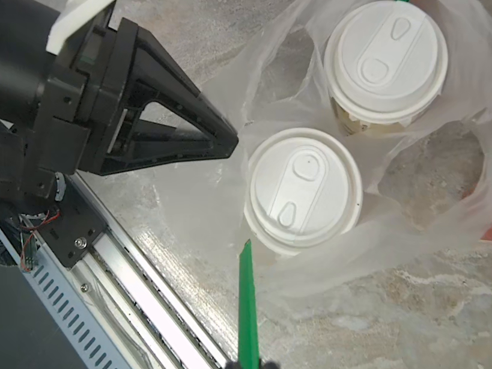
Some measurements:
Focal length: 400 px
To end up at the white lid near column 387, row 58, should the white-lidded cup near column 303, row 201 be nudged left or right? Format: JSON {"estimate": "right"}
Does the width of the white-lidded cup fall short of 20 cm? Format: JSON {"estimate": true}
In the robot's view, is the white lid wider than 10 cm? Format: JSON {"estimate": false}
